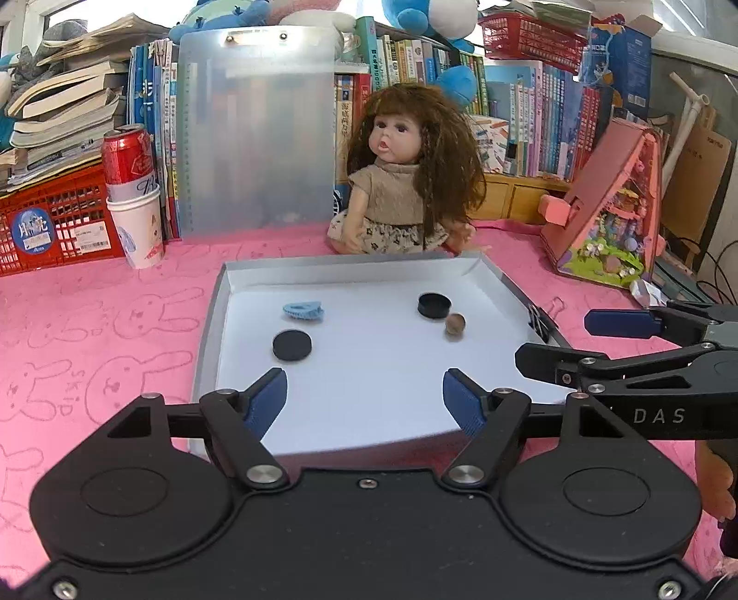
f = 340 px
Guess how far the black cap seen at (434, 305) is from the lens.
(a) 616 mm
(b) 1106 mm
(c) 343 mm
c
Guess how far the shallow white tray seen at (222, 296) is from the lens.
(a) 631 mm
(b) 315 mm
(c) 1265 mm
b
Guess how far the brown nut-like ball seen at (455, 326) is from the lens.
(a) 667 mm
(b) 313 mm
b
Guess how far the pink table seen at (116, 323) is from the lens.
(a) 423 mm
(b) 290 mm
b
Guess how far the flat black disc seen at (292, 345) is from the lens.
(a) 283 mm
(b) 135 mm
a
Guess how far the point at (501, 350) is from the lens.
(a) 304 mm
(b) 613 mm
a
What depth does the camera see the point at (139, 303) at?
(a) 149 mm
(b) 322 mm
b
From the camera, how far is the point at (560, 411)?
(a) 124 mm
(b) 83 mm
b
